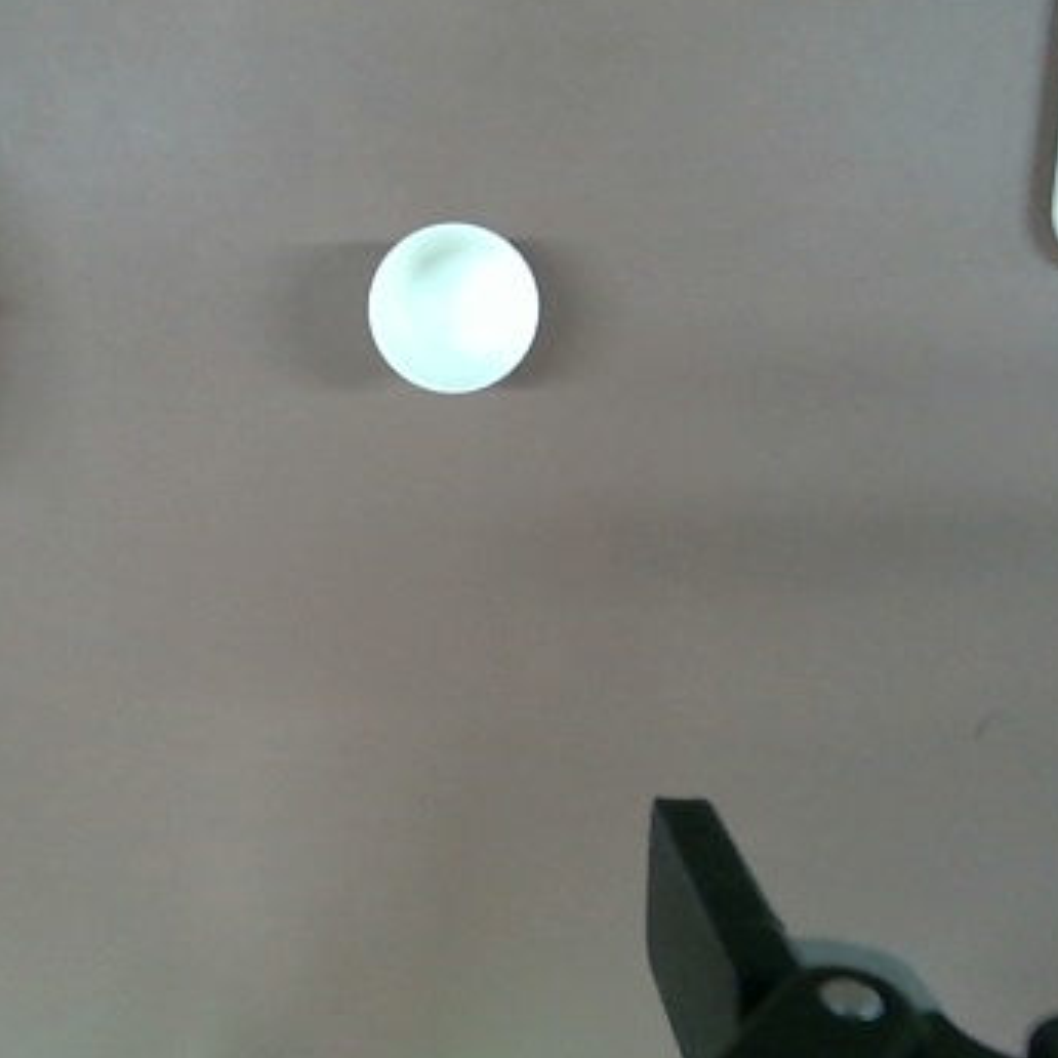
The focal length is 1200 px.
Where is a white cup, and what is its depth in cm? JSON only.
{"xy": [456, 299], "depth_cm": 57.6}
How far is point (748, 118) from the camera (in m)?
0.603
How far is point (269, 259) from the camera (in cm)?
62.6
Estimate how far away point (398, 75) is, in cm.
60.7
